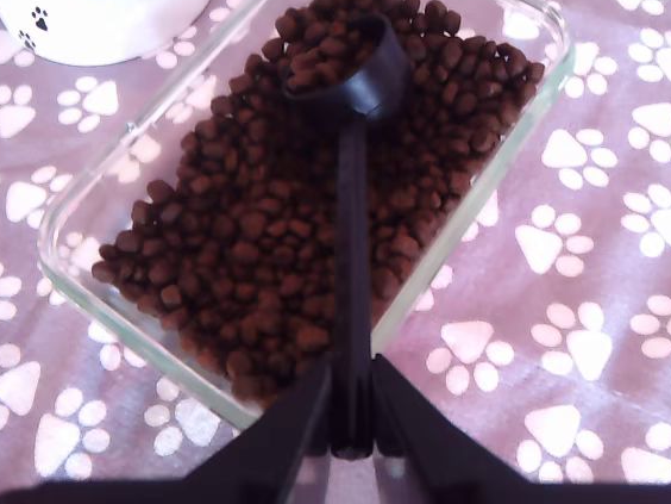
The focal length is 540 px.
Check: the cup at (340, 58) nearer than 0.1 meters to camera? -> No
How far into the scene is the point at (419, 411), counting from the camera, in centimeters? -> Estimated at 9.9 centimeters.
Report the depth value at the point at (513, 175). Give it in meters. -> Roughly 0.245 meters from the viewpoint.
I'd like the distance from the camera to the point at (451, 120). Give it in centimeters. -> Approximately 21.9 centimeters.
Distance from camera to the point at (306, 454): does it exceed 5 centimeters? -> Yes
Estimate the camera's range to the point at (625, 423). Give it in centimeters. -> The depth is 20.4 centimeters.
